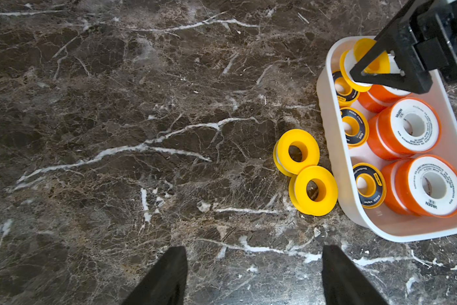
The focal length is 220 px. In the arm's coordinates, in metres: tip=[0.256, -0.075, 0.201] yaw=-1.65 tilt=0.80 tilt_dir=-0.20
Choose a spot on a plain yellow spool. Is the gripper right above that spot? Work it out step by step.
Plain yellow spool: pixel (295, 137)
Where the gripper would land: (233, 225)
Error right in the image ≈ 0.079 m
Error up in the image ≈ 0.104 m
Image right, in the arm's axes = (cos(yaw), sin(yaw)) = (cos(-1.65), sin(-1.65)) = (-0.079, -0.997)
Image up, in the arm's axes = (-sin(yaw), cos(yaw)) = (0.997, -0.079)
Move = error right × image right + error up × image up = 0.079 × (-0.079, -0.997) + 0.104 × (0.997, -0.079) = (0.097, -0.087) m
Goal = tip + move = (0.256, -0.075) + (0.097, -0.087) = (0.353, -0.162) m
Distance to move = √(0.097² + (-0.087)²) = 0.130 m
Lined up (within 0.02 m)? 0.130 ≥ 0.02, so no
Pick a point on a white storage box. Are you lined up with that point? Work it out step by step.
White storage box: pixel (398, 227)
Where the gripper would land: (233, 225)
Error right in the image ≈ 0.202 m
Error up in the image ≈ -0.002 m
Image right, in the arm's axes = (cos(yaw), sin(yaw)) = (cos(-1.65), sin(-1.65)) = (-0.079, -0.997)
Image up, in the arm's axes = (-sin(yaw), cos(yaw)) = (0.997, -0.079)
Move = error right × image right + error up × image up = 0.202 × (-0.079, -0.997) + (-0.002) × (0.997, -0.079) = (-0.018, -0.201) m
Goal = tip + move = (0.256, -0.075) + (-0.018, -0.201) = (0.238, -0.276) m
Distance to move = √((-0.018)² + (-0.201)²) = 0.202 m
Lined up (within 0.02 m)? 0.202 ≥ 0.02, so no
